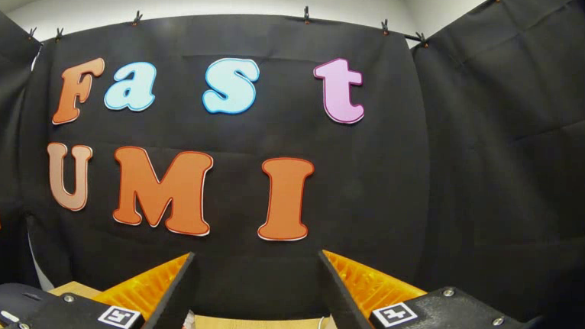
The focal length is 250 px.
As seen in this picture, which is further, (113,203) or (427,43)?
(427,43)

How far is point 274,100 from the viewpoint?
822 millimetres

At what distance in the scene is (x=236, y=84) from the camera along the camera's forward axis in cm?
80.4

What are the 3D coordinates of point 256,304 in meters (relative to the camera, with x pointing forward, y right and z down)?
(0.726, -0.102, 0.562)

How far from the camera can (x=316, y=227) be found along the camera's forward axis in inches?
31.15

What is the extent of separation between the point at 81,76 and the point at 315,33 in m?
1.04

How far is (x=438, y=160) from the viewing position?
0.89 m

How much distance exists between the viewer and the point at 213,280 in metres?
0.72

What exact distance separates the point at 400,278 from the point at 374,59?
3.324 feet

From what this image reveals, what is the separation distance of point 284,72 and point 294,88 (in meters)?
0.08

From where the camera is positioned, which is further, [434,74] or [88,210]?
[434,74]

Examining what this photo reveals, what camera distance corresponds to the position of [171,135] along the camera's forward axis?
743mm

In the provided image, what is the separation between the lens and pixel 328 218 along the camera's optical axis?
0.80 meters

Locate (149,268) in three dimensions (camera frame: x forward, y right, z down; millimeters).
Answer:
(692, -485, 434)

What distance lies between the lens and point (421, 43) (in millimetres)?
1037

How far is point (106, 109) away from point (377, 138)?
3.350 feet

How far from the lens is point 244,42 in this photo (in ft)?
2.74

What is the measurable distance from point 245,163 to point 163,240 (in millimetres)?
413

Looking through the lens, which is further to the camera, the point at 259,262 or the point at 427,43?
the point at 427,43

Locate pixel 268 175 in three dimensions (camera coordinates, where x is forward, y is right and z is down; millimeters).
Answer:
(788, -76, 40)

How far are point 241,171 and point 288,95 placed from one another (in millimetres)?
340
